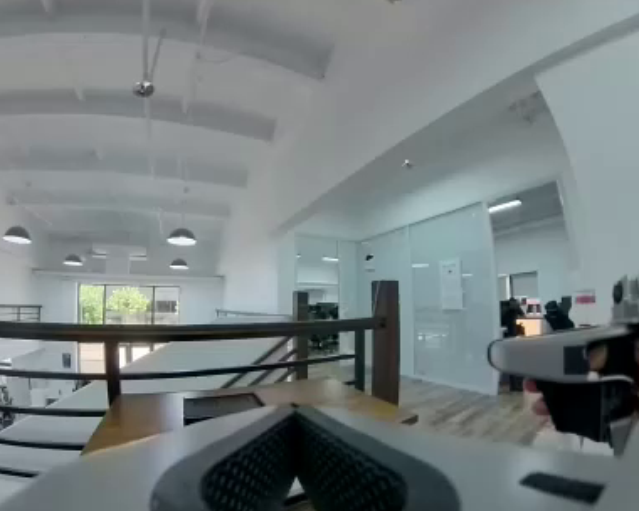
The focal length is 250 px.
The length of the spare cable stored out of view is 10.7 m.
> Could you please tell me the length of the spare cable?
10.7 m
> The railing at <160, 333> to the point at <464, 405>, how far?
3.18 meters
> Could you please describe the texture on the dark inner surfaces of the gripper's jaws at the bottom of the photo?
They have a repeating, mesh-like textured pattern.
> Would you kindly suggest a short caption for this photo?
Gripper's view of a bright, white-walled office
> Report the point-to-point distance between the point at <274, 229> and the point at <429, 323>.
2.79 meters
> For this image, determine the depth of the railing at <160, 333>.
1.04 meters
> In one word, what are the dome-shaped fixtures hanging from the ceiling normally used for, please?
Lighting
